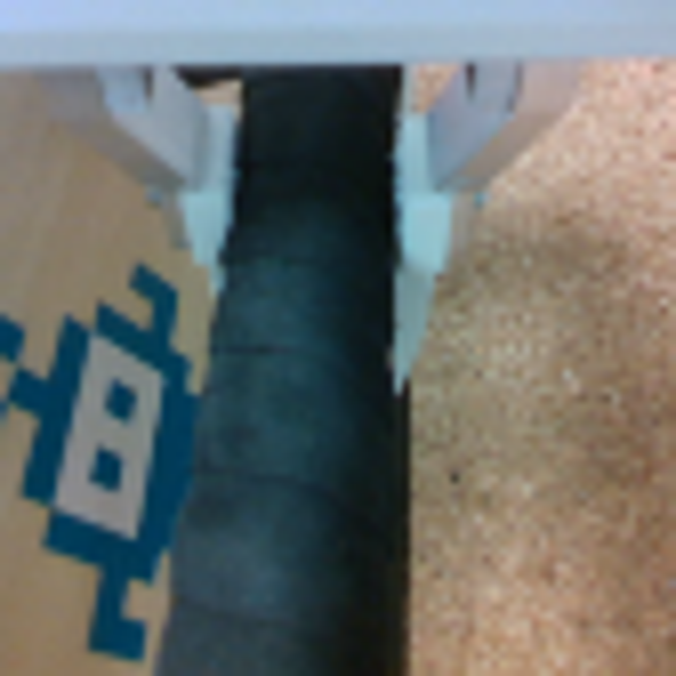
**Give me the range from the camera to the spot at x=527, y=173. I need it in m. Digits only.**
0.314

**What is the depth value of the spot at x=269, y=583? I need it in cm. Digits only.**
11.6

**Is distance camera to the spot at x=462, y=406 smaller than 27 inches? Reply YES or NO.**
YES

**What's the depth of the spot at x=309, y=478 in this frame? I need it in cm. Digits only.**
12.4

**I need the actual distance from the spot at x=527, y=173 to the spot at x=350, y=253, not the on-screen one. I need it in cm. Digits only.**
18.5

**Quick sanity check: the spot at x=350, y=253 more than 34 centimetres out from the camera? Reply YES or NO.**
NO

